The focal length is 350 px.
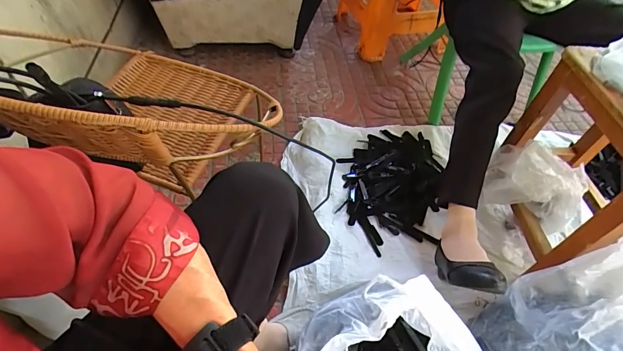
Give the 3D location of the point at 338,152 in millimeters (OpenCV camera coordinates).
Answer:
(71, -62, 931)

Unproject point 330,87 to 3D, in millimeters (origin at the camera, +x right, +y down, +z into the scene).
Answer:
(63, -297, 1169)

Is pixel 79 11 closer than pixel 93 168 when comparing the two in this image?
No

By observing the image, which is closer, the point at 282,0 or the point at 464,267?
the point at 464,267

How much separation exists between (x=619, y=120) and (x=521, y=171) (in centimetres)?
16.4

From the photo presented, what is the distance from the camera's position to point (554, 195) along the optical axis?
67.1 cm

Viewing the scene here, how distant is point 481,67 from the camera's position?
78.8 centimetres

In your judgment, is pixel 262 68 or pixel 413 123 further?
pixel 262 68

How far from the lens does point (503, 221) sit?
2.741ft

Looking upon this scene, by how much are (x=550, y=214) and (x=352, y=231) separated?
40.2 cm

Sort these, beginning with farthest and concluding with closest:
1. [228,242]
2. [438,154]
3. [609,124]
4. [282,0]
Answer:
1. [282,0]
2. [438,154]
3. [609,124]
4. [228,242]

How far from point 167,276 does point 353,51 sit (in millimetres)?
1125

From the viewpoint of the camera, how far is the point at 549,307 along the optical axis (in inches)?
22.70

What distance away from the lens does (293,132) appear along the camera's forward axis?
986mm

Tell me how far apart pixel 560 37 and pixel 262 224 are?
990 millimetres

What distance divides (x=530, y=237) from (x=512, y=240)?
0.074 m

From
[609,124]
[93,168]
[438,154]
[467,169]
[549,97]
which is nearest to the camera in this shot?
[93,168]

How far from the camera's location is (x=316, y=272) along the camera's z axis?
2.378 ft

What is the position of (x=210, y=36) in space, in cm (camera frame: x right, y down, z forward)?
(-32.3, -44.8, 111.5)

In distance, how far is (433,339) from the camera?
505 mm

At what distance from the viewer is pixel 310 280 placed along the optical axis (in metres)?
0.720

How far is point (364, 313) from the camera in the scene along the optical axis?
524 millimetres

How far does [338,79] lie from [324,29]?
0.393 metres
